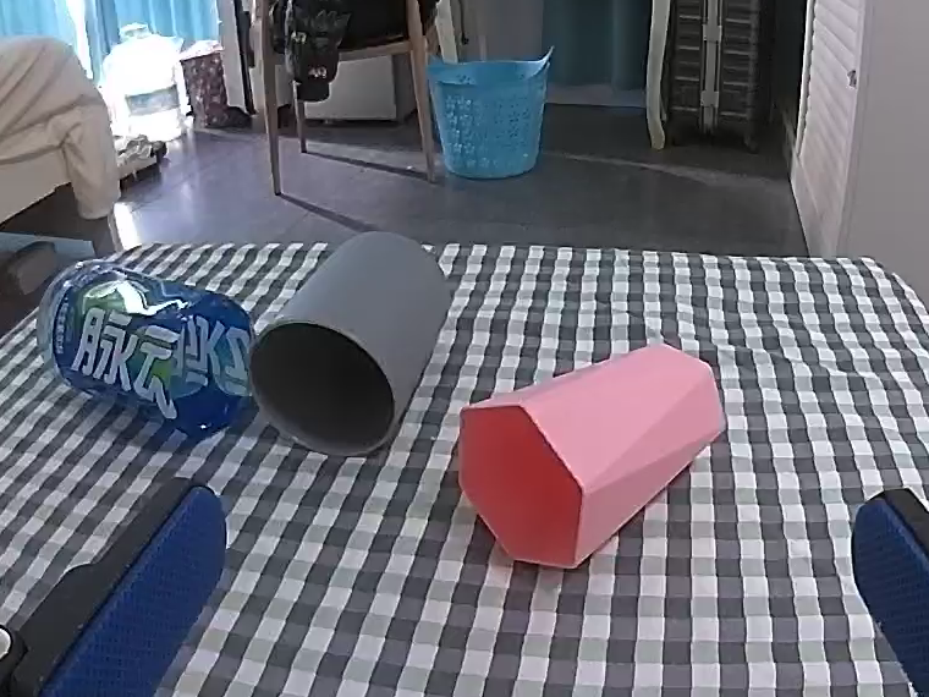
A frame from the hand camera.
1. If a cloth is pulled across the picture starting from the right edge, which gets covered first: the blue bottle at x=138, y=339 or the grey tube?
The grey tube.
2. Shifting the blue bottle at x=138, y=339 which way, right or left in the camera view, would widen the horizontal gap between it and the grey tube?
Left.
